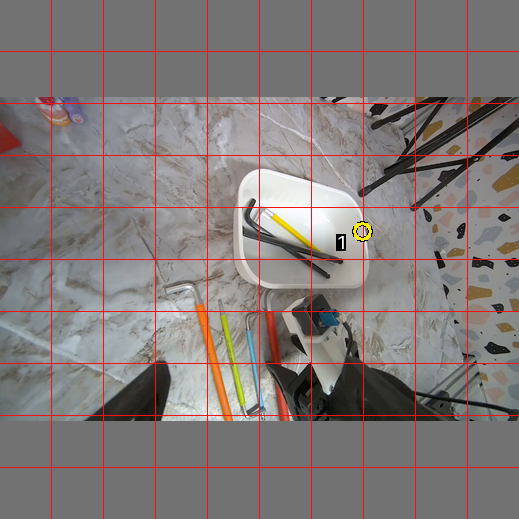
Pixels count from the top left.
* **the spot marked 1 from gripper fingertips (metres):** 0.316
